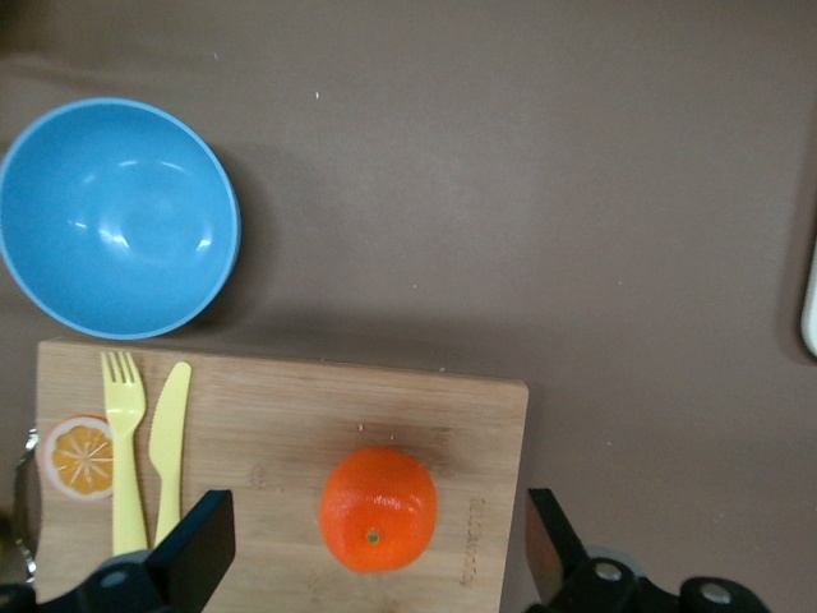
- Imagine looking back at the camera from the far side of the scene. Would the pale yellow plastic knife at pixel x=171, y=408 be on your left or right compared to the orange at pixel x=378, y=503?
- Right
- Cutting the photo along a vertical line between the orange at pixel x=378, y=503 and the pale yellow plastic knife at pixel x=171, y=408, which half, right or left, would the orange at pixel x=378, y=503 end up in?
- Right
